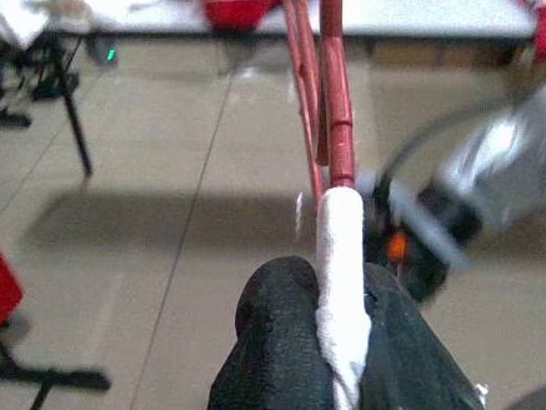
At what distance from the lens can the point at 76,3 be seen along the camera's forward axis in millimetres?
624

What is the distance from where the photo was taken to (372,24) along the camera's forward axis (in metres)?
0.640

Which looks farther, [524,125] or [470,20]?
[470,20]

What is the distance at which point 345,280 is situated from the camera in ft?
0.230

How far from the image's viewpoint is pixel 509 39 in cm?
63.4

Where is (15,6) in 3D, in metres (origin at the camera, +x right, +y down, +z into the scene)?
(-0.311, -0.238, 0.641)

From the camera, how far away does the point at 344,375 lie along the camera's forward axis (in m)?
0.063

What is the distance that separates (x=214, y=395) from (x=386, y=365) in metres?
0.024

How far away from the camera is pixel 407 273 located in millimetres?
327

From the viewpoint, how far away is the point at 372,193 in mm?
341

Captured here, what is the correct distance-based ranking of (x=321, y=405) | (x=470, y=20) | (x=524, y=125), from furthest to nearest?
(x=470, y=20)
(x=524, y=125)
(x=321, y=405)

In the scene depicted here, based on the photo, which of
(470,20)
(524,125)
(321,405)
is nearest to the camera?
(321,405)

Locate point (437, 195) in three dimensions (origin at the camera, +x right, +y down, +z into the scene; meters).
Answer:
(0.113, -0.006, 0.346)

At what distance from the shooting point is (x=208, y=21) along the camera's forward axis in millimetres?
645

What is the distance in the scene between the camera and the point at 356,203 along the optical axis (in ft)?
0.257

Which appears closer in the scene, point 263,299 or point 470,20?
point 263,299

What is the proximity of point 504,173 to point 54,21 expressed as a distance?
1.840 feet

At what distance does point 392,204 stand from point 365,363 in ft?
0.913

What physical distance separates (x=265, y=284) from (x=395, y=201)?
26.9cm

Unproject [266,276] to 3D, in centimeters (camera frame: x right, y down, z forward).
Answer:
(-0.1, 1.2, 8.0)

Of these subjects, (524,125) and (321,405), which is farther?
(524,125)

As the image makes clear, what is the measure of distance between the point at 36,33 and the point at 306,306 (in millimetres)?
676

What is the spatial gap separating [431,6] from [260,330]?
0.701 m
